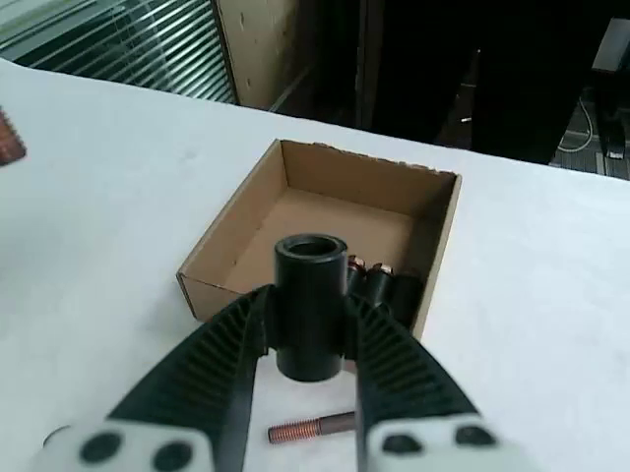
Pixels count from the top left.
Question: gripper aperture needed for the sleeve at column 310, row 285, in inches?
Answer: 0.8 in or so.

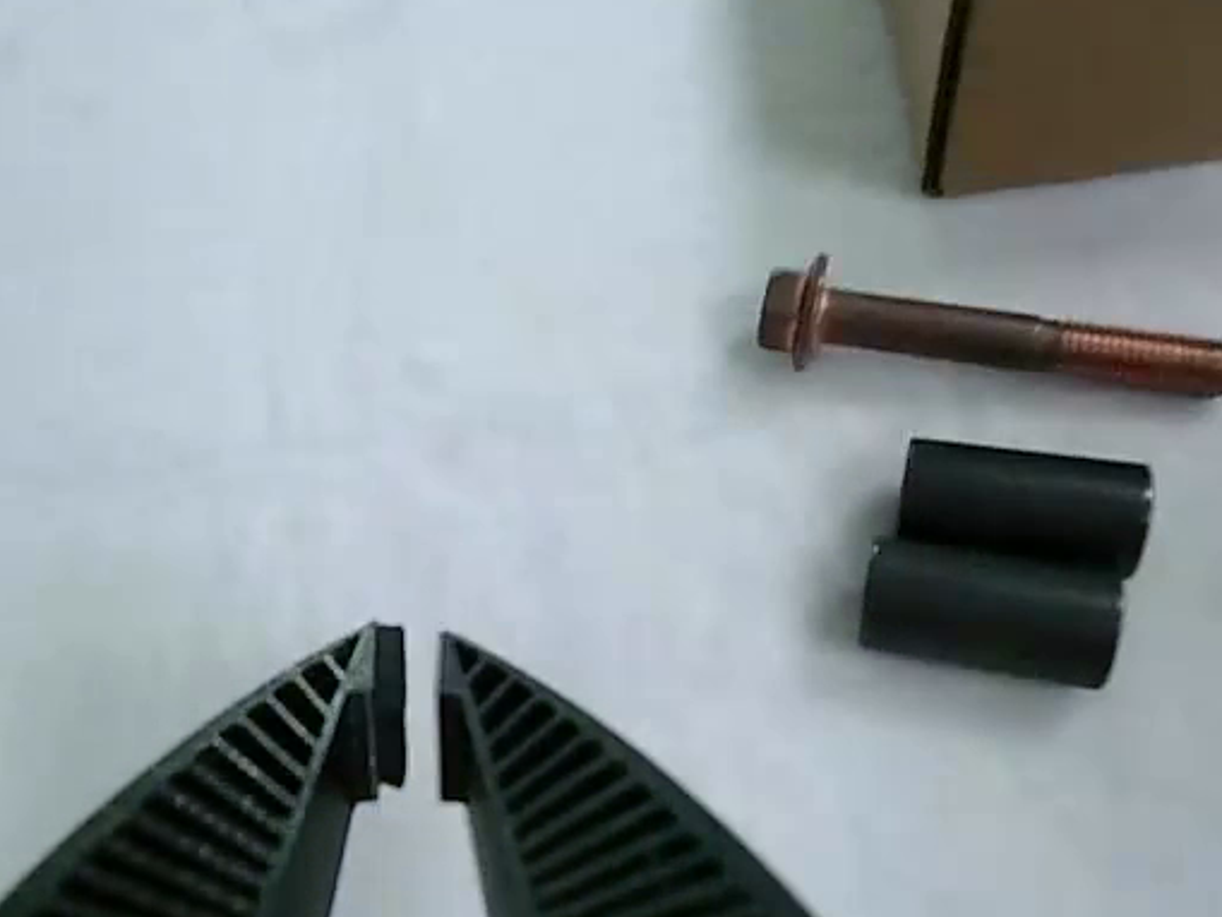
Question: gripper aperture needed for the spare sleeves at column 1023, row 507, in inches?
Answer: 0.6 in or so.

